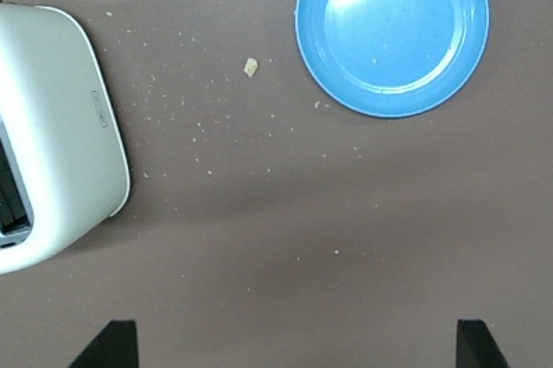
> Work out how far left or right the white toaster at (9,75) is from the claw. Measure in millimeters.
left 242 mm
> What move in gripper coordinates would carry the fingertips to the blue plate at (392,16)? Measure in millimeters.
right 71 mm / up 142 mm / forward 414 mm
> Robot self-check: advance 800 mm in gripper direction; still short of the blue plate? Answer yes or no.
no
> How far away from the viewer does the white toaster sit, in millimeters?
416 mm
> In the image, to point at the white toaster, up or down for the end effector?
up
